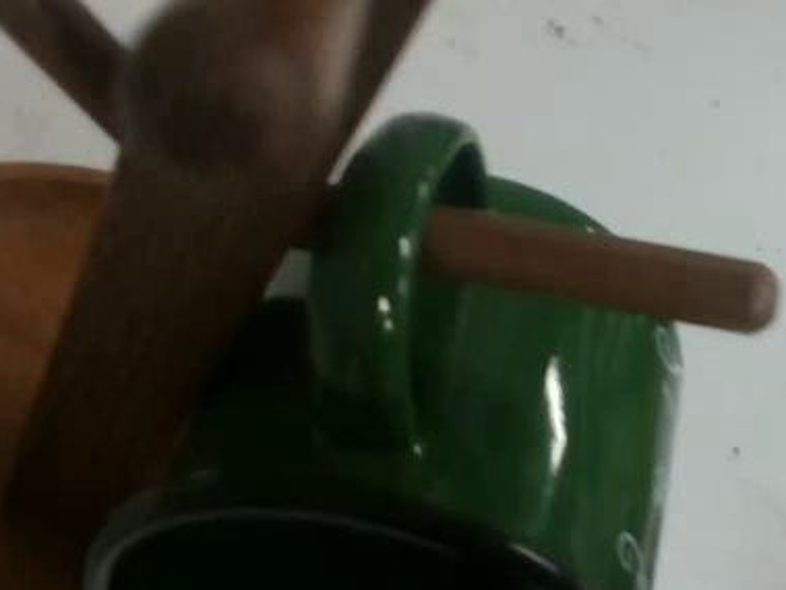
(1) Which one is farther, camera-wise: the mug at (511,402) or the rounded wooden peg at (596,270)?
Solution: mug
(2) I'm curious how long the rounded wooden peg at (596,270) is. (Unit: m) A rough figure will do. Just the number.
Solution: 0.05
